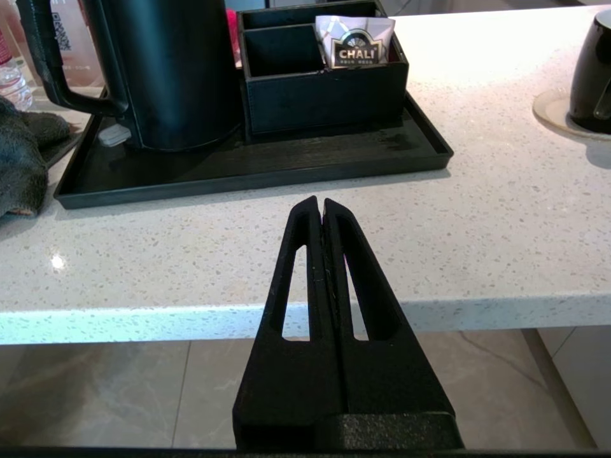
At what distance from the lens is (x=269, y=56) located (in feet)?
1.516

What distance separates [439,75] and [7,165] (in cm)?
49.8

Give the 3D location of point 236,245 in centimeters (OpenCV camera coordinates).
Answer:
(-5.6, 1.3, 32.6)

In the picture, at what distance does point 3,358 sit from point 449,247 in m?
1.319

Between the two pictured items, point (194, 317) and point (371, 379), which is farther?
point (194, 317)

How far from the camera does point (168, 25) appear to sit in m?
0.341

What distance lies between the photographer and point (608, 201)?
35.4cm

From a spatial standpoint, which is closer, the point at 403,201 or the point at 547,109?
the point at 403,201

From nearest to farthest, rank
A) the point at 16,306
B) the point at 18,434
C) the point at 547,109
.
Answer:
the point at 16,306 → the point at 547,109 → the point at 18,434

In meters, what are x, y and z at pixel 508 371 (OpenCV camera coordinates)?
(0.527, 0.372, 1.099)

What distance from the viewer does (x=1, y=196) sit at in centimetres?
33.9

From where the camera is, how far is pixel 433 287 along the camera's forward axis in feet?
0.960

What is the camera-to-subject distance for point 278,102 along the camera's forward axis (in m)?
0.415

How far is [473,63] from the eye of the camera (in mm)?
558

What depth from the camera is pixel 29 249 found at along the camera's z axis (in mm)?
325

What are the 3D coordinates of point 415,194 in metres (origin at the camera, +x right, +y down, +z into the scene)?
(0.095, -0.030, 0.366)

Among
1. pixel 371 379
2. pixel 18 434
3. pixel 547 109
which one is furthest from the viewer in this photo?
pixel 18 434

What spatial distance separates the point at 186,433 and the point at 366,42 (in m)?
0.964

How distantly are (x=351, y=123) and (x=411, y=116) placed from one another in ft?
0.216

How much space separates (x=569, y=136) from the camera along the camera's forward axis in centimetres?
42.9

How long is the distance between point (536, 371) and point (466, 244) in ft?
3.213

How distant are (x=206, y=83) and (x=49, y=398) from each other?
106.7cm

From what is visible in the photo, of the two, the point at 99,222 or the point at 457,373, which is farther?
the point at 457,373
